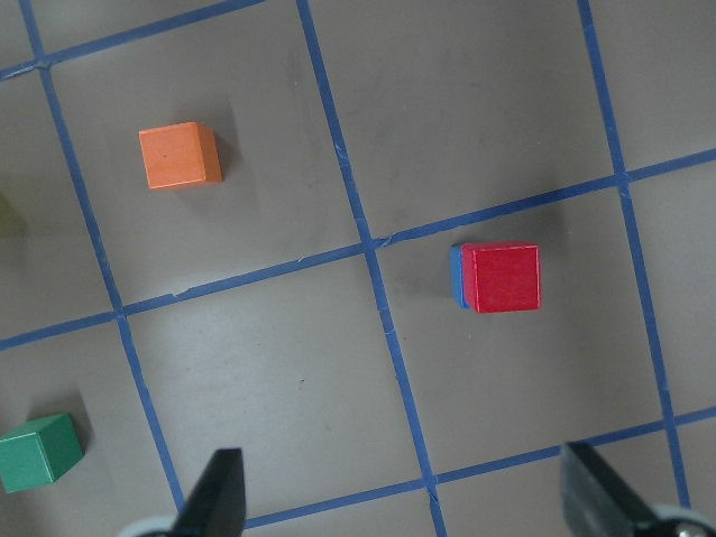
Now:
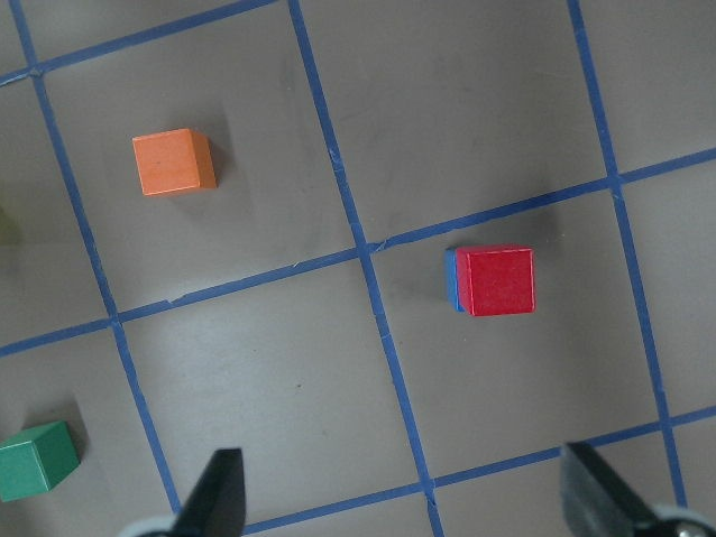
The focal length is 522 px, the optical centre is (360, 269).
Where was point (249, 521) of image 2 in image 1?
[250, 516]
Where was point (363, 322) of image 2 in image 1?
[367, 317]
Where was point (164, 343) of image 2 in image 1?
[168, 337]
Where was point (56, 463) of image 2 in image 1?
[60, 455]
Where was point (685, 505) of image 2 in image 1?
[688, 504]
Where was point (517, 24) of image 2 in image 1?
[526, 19]
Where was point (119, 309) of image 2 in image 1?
[124, 303]
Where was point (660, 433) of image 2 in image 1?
[664, 432]
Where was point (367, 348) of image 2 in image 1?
[371, 343]
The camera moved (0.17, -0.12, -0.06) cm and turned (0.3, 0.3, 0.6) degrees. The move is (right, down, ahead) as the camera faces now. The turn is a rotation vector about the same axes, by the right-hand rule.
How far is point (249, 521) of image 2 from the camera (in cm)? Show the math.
Match in image 1: (250, 516)
Lens distortion: small
Corrected for the turn = (250, 516) rotated by (-0.3, -0.3, -0.6) degrees = (249, 521)
Shift in x = 249 − 249 = 0 px, too small to triangulate
Estimated depth ≈ 51.9 cm
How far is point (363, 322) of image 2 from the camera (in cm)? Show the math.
Match in image 1: (367, 317)
Lens distortion: small
Corrected for the turn = (367, 317) rotated by (-0.3, -0.3, -0.6) degrees = (365, 320)
Shift in x = 365 − 363 = 2 px, too small to triangulate
Estimated depth ≈ 49.3 cm
